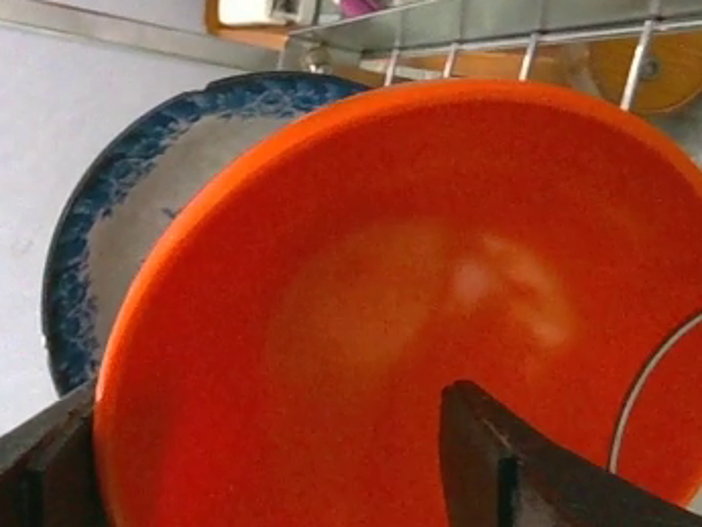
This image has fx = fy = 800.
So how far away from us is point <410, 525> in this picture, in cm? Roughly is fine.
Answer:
15 cm
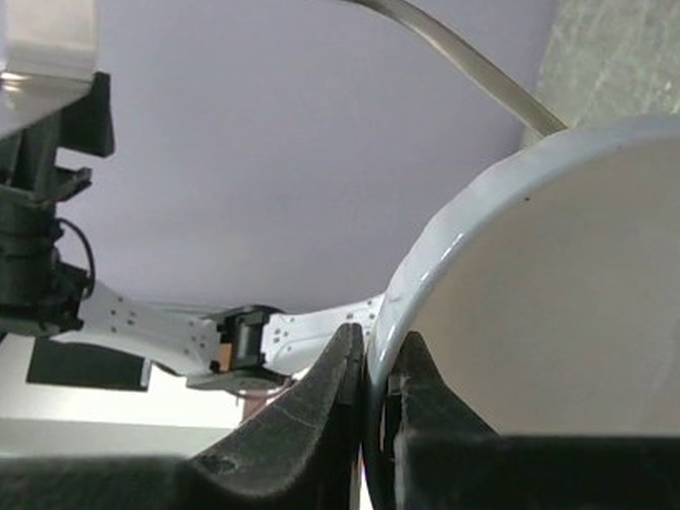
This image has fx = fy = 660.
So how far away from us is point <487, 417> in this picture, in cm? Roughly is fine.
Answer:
16 cm
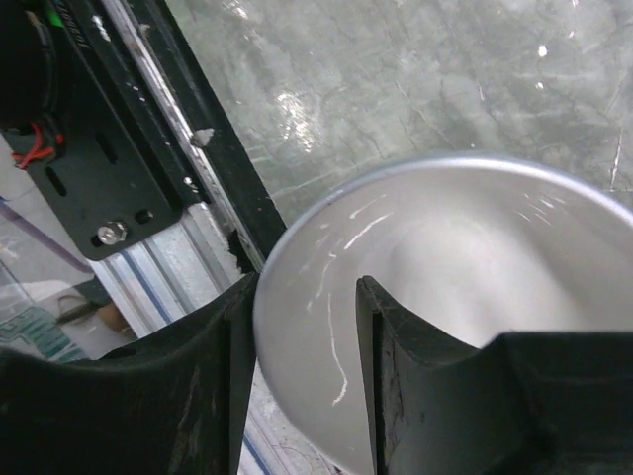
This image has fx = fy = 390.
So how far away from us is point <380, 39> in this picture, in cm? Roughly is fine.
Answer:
14 cm
